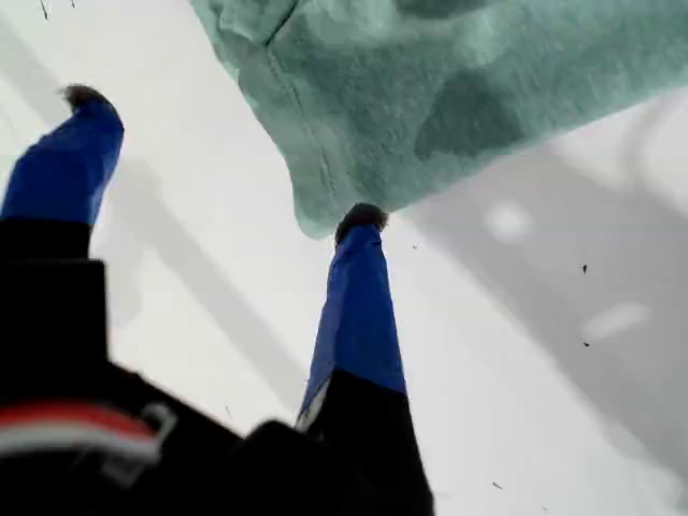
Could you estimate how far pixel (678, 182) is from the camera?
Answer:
Approximately 5.0 in
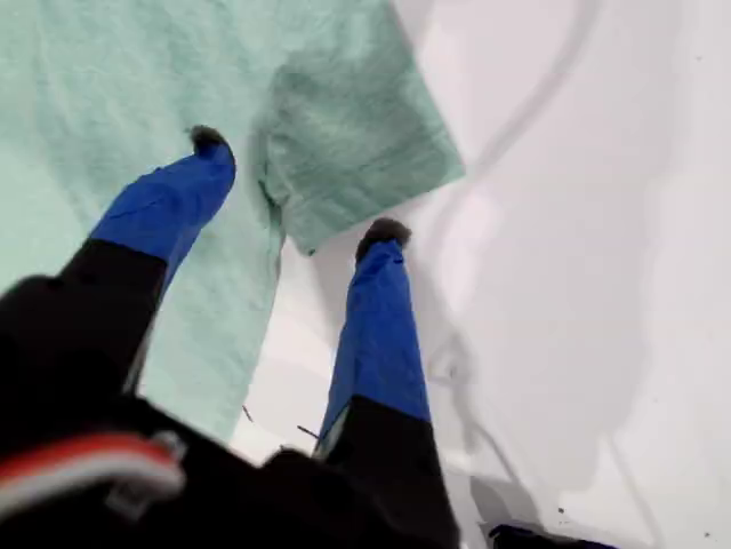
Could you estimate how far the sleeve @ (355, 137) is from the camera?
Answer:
Approximately 8.8 in
